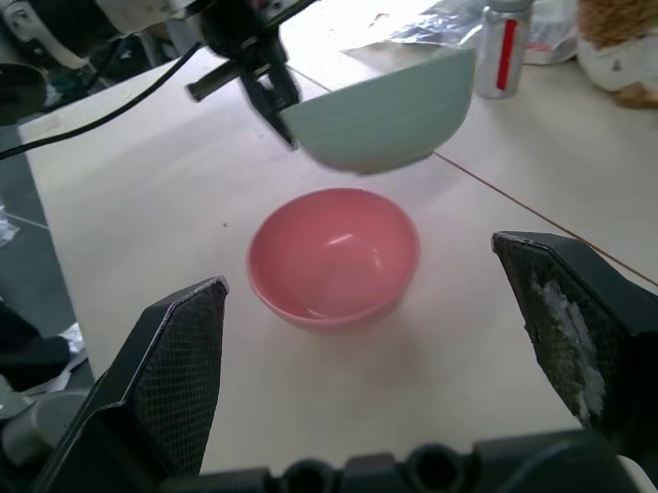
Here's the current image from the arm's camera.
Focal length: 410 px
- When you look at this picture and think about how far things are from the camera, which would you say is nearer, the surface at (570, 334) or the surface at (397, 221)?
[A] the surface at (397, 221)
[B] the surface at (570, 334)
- B
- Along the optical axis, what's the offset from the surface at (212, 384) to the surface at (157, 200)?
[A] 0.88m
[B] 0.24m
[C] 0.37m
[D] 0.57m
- C
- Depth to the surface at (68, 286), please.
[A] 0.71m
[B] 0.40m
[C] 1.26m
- B
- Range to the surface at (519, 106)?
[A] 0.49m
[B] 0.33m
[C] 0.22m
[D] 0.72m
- A
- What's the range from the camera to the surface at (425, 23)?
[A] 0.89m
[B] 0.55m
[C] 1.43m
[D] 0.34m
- B
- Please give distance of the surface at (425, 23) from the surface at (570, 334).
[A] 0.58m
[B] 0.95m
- A
